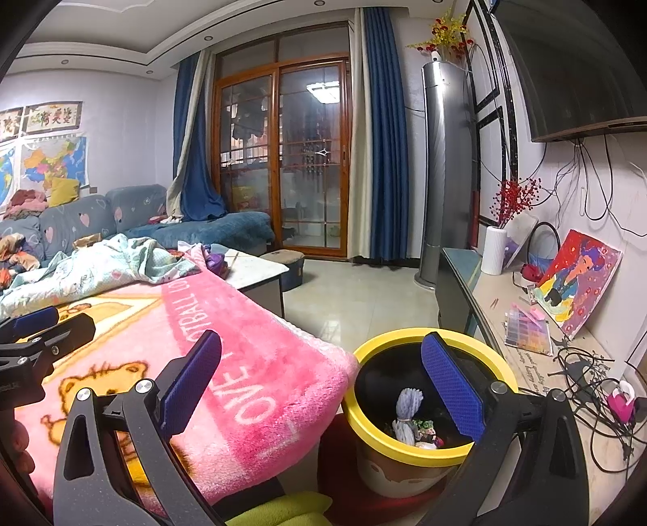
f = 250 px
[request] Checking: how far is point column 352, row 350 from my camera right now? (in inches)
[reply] 45.5 in.
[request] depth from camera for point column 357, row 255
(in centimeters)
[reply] 225.2 cm.
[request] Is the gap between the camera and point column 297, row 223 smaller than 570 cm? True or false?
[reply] True.
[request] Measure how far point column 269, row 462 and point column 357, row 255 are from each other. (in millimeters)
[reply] 2127 mm.
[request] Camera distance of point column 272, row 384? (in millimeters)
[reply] 251 mm.
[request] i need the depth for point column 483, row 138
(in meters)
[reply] 1.389 m.
